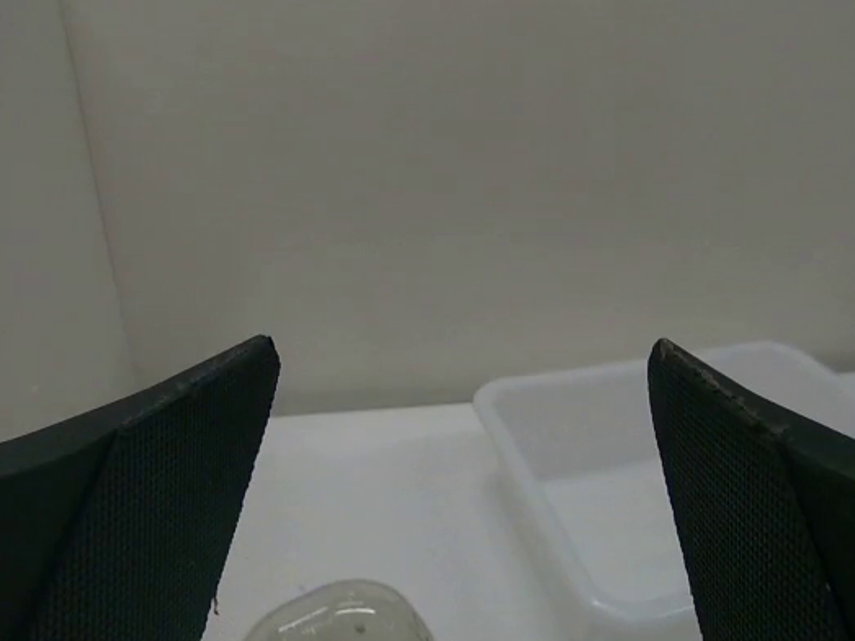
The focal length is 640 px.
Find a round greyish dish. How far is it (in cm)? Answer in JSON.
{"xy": [350, 622], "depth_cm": 52.6}
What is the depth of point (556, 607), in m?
0.545
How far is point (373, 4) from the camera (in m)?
0.682
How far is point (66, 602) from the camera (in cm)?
7.5
